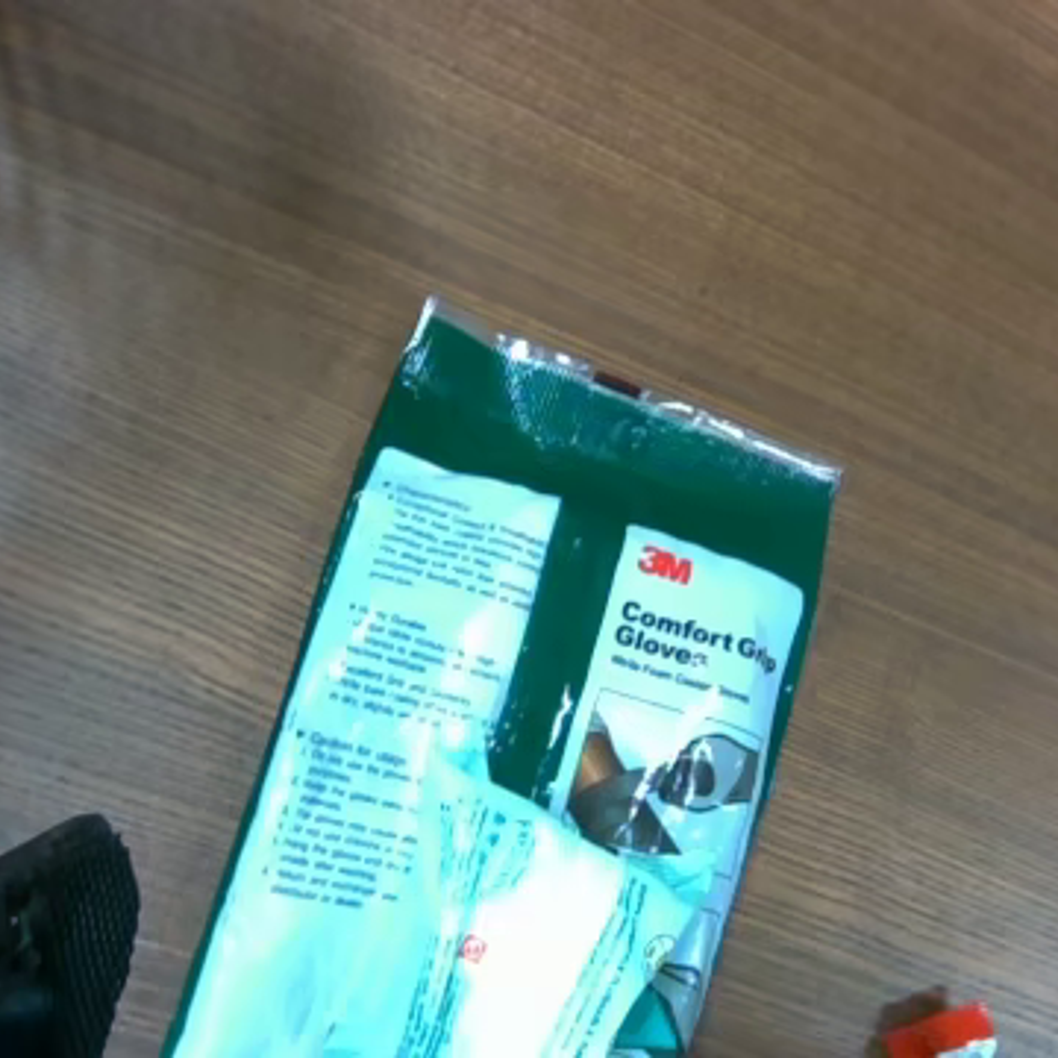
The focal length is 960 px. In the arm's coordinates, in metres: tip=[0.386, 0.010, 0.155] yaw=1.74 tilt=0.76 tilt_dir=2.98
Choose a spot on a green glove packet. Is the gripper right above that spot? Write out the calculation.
Green glove packet: pixel (574, 706)
Where the gripper would land: (454, 811)
Error right in the image ≈ 0.030 m
Error up in the image ≈ 0.026 m
Image right, in the arm's axes = (cos(yaw), sin(yaw)) = (cos(1.74), sin(1.74)) = (-0.168, 0.986)
Image up, in the arm's axes = (-sin(yaw), cos(yaw)) = (-0.986, -0.168)
Move = error right · image right + error up · image up = 0.030 · (-0.168, 0.986) + 0.026 · (-0.986, -0.168) = (-0.031, 0.025) m
New position = tip + move = (0.386, 0.010) + (-0.031, 0.025) = (0.355, 0.035) m
Distance to move = √((-0.031)² + 0.025²) = 0.040 m
Lined up (within 0.02 m)? 0.040 ≥ 0.02, so no
